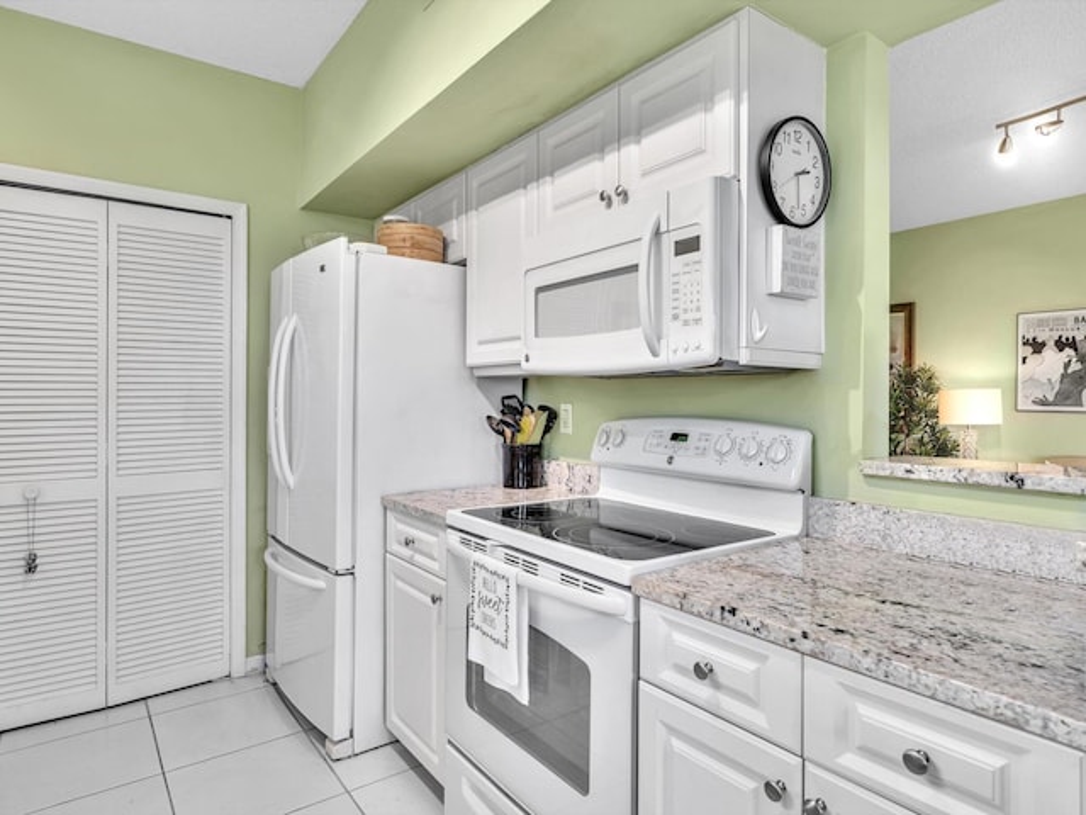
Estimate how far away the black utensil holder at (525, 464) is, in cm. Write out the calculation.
Endpoints: (522, 444), (522, 489)
Real size ≈ 16.5 cm
Size in the image = 489 − 444 = 45 px
Focal length ≈ 650 px
Depth = focal length × real size / size in the image = 650 × 16.5 / 45 = 238.3 cm
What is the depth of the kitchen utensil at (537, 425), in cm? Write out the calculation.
Endpoints: (542, 405), (535, 445)
Real size ≈ 15.2 cm
Size in the image = √((542 − 535)² + (445 − 405)²) = 41 px
Depth = focal length × real size / size in the image = 650 × 15.2 / 41 = 241.0 cm
